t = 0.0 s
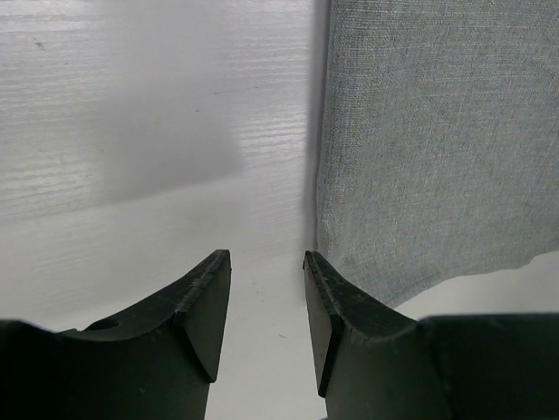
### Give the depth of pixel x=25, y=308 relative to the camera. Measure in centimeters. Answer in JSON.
{"value_cm": 18.1}

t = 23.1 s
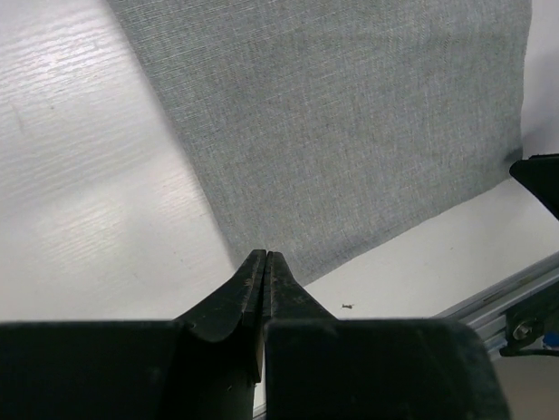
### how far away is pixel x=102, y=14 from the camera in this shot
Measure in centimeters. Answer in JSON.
{"value_cm": 18.2}

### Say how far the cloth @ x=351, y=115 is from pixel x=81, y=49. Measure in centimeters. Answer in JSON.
{"value_cm": 16.3}

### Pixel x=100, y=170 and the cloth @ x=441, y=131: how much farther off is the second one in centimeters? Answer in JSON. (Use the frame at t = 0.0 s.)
{"value_cm": 4.6}

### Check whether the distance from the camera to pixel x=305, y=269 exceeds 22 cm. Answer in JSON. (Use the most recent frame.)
{"value": true}

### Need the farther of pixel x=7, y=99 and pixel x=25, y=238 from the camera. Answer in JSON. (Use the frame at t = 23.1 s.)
{"value": "pixel x=25, y=238"}

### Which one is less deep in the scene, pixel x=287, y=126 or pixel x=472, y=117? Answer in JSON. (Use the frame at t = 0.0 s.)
{"value": "pixel x=287, y=126"}

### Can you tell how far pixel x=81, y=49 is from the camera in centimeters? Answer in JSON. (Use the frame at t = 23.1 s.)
{"value_cm": 18.5}

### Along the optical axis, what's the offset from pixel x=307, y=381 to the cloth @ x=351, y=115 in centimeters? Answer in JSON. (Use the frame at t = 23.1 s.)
{"value_cm": 21.2}

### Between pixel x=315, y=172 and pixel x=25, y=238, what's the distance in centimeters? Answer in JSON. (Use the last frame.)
{"value_cm": 18.8}

